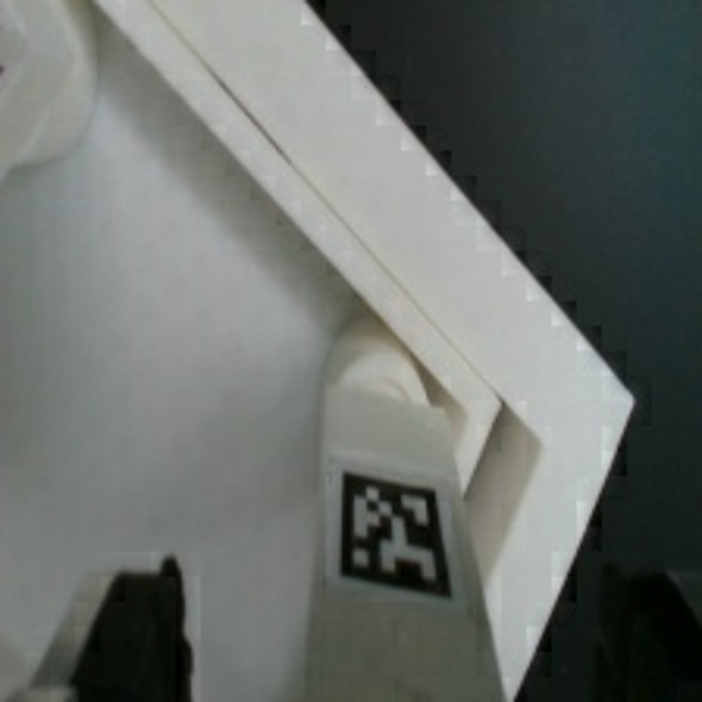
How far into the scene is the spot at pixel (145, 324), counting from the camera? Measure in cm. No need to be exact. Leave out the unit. 16
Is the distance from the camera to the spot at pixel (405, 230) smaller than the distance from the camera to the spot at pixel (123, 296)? Yep.
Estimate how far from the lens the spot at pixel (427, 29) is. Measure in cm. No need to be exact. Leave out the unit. 16
